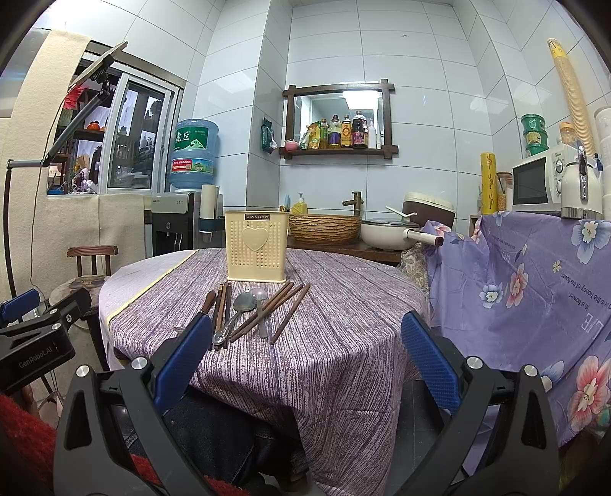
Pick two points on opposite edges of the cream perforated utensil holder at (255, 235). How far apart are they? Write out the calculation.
Real size ≈ 13.0 cm
Edges: (226, 245), (286, 247)
Size in pixels = √((286 - 226)² + (247 - 245)²) = 60 px
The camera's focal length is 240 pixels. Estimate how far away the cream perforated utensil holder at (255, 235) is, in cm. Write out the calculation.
Distance = focal length × real size / size in pixels = 240 × 13.0 / 60 = 52.0 cm
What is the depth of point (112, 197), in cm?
85.6
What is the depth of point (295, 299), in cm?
41.5
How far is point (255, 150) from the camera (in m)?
1.236
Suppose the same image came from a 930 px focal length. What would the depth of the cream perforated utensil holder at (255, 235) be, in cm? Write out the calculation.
Distance = focal length × real size / size in pixels = 930 × 13.0 / 60 = 201.5 cm
